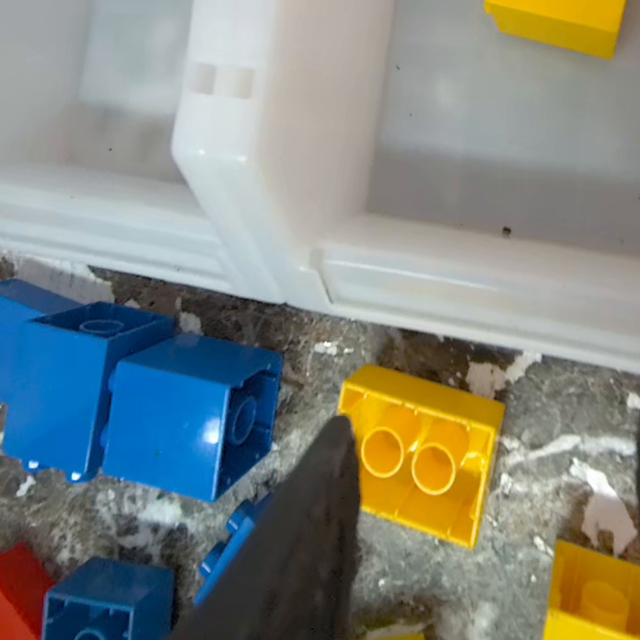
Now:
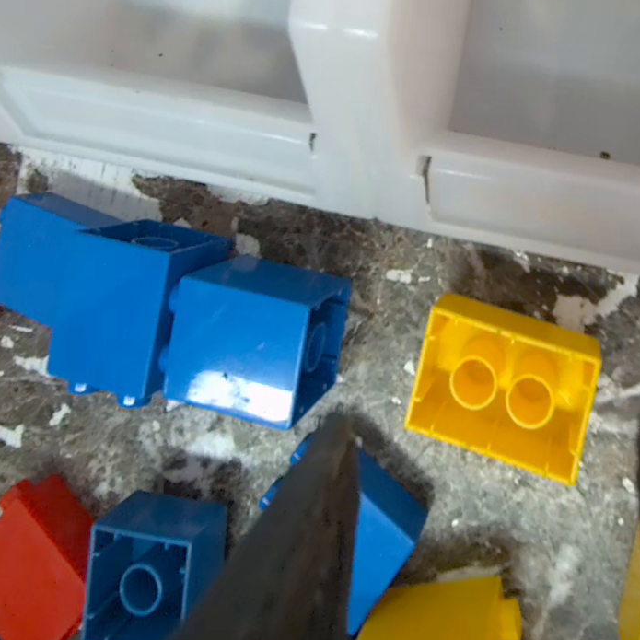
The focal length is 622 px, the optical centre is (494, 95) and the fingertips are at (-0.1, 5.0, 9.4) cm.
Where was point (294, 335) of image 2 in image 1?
[215, 412]
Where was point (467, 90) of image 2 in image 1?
[381, 174]
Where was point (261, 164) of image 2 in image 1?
[185, 256]
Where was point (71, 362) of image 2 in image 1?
[24, 441]
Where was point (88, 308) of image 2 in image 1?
[38, 391]
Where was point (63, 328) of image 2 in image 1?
[15, 411]
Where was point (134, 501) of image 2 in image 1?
[91, 567]
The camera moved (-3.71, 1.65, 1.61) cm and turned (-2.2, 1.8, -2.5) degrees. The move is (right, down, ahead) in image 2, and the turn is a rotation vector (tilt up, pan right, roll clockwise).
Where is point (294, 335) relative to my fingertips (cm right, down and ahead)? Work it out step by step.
Same point in image 1: (215, 412)
Lens distortion: small
Corrected for the turn = (215, 412) rotated by (2.2, -1.8, 2.5) degrees = (183, 374)
Parallax in x = 183 - 294 = -111 px
Pixels from centre = 183 - 494 = -311 px
Depth = (focal length * move right - pixels from centre * move ahead) / parallax = (622 * (-3.71) - (-311) * 1.61) / (-111) = (-2307.62 - (-500.71)) / (-111) = -1806.91 / (-111) = 16.3 cm
Right of the camera: about -5.3 cm
Down from the camera: about 5.9 cm
From the fingertips = (right, down, depth) - fingertips = (-5.3, 5.9, 16.3) - (-0.1, 5.0, 9.4) = (-5.2, 0.9, 6.9) cm
Is that point where the fingertips would close? no
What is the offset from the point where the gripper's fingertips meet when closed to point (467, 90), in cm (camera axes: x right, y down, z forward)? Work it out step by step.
Same point in image 1: (381, 174)
Lens distortion: small
Corrected for the turn = (381, 174) rotated by (2.2, -1.8, 2.5) degrees = (358, 145)
Parallax in x = 358 - 467 = -109 px
Pixels from centre = 358 - 494 = -136 px
Depth = (focal length * move right - pixels from centre * move ahead) / parallax = (622 * (-3.71) - (-136) * 1.61) / (-109) = (-2307.62 - (-218.96)) / (-109) = -2088.66 / (-109) = 19.2 cm
Right of the camera = (x - centre x) * depth / focal length = (467 - 494) * 19.2 / 622 = -0.8 cm
Down from the camera = (y - centre y) * depth / focal length = (90 - 95) * 19.2 / 622 = -0.2 cm
From the fingertips = (right, down, depth) - fingertips = (-0.8, -0.2, 19.2) - (-0.1, 5.0, 9.4) = (-0.7, -5.2, 9.8) cm
Is that point where the fingertips would close? no
